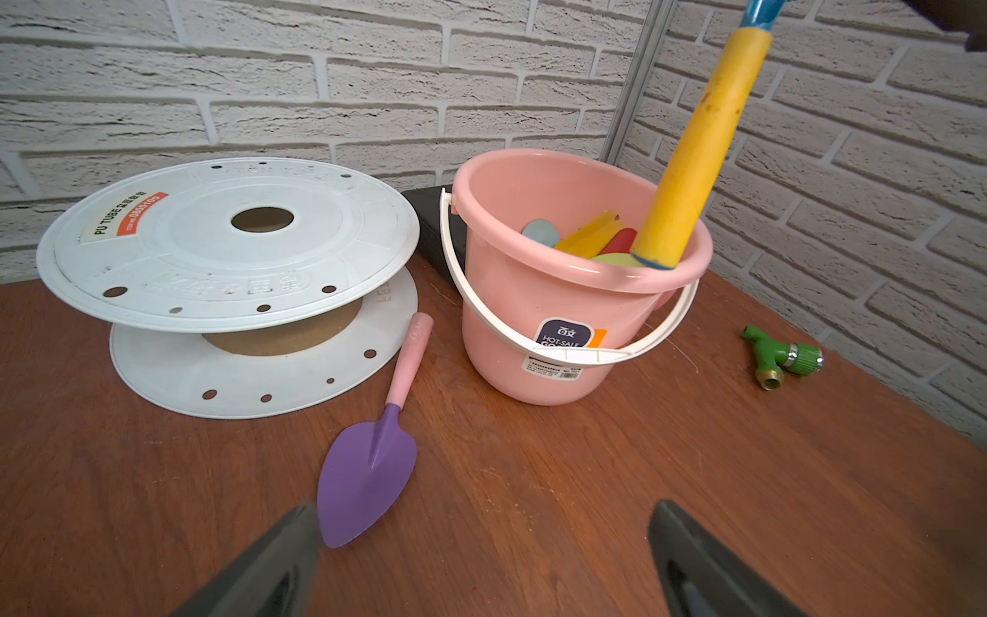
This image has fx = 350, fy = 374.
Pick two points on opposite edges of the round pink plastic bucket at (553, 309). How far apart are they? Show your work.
Physical size ≈ 24.7 cm
Opposite edges: (503, 392), (605, 164)
Apparent size = √((605 − 503)² + (392 − 164)²) = 250 px
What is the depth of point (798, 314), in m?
0.561
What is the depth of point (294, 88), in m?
0.418
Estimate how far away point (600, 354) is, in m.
0.270
